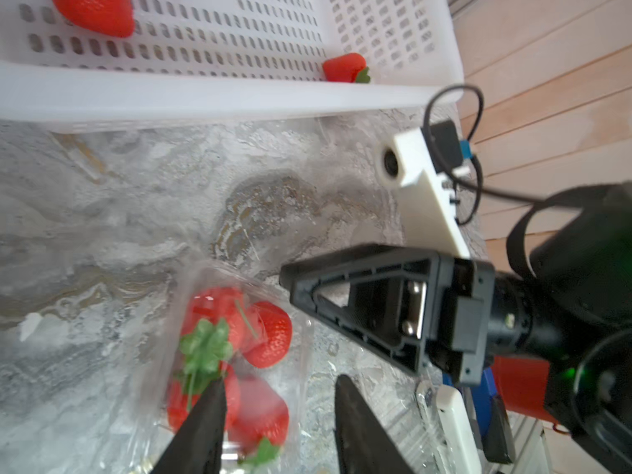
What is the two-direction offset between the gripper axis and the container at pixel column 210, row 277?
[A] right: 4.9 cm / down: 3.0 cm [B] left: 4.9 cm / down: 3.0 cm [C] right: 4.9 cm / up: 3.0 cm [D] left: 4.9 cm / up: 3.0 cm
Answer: B
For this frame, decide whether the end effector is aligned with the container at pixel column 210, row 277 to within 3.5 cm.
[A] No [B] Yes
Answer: A
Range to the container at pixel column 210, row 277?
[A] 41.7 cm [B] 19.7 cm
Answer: B
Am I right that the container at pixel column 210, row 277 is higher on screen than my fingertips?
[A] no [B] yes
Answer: B
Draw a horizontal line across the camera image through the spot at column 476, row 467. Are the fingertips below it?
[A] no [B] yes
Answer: A
